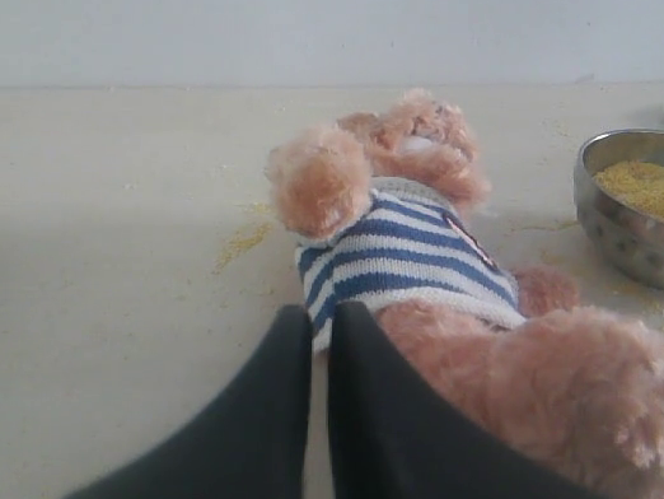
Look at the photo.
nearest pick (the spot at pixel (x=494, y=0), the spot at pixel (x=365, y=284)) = spot at pixel (x=365, y=284)
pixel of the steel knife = Can't see any steel knife
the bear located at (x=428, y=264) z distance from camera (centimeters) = 26.8
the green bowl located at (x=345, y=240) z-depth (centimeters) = Not in this picture
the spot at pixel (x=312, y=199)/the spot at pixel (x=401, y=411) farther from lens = spot at pixel (x=312, y=199)
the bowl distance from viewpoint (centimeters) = 37.0
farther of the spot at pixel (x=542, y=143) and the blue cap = No blue cap in this image
